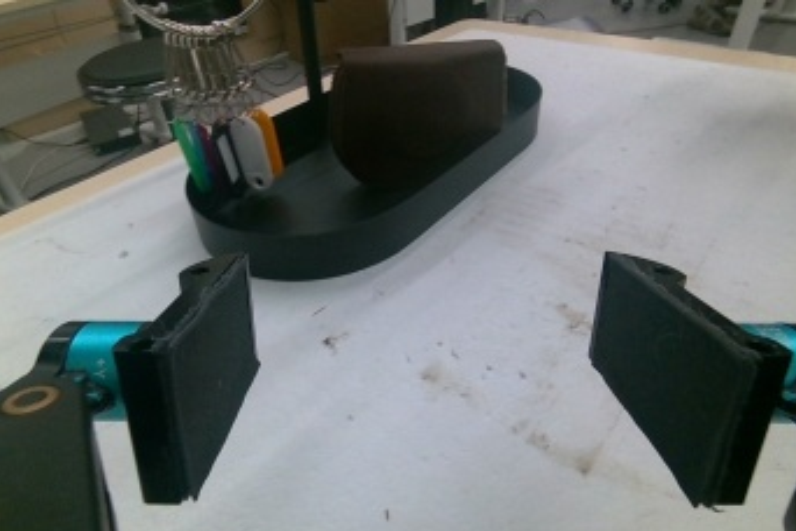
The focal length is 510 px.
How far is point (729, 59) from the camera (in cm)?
50.0
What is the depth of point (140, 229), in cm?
32.7
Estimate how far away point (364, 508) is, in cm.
17.6
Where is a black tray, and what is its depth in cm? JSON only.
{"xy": [333, 238], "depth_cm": 26.0}
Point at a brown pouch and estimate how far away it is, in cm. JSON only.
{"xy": [417, 94], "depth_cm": 29.4}
